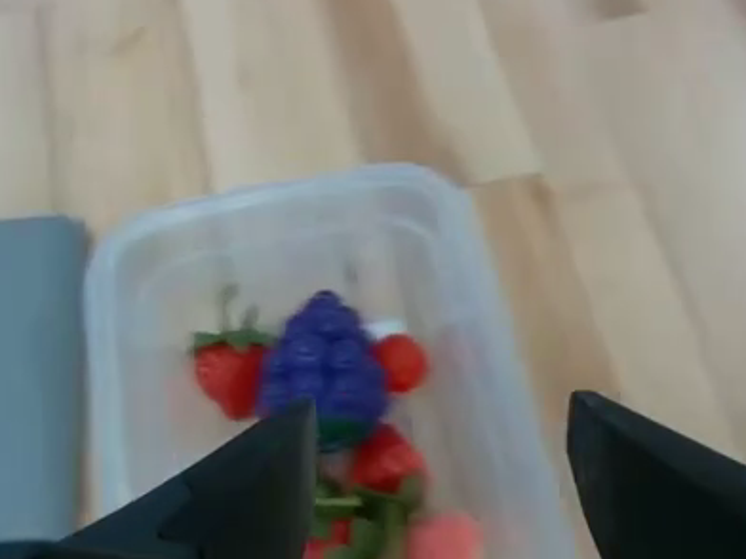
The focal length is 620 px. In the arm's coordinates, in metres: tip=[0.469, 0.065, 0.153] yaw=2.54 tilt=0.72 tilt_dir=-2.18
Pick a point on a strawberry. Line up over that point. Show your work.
Strawberry: pixel (387, 461)
Spot straight below the gripper: (411, 489)
Error right in the image ≈ -0.008 m
Error up in the image ≈ 0.010 m
Image right, in the arm's axes = (cos(yaw), sin(yaw)) = (cos(2.54), sin(2.54)) = (-0.824, 0.566)
Image up, in the arm's axes = (-sin(yaw), cos(yaw)) = (-0.566, -0.824)
Move = error right · image right + error up · image up = -0.008 · (-0.824, 0.566) + 0.010 · (-0.566, -0.824) = (0.001, -0.013) m
Target = tip + move = (0.469, 0.065) + (0.001, -0.013) = (0.470, 0.052) m
Distance to move = √(0.001² + (-0.013)²) = 0.013 m
Already lined up (within 0.02 m)? 0.013 < 0.02, so yes
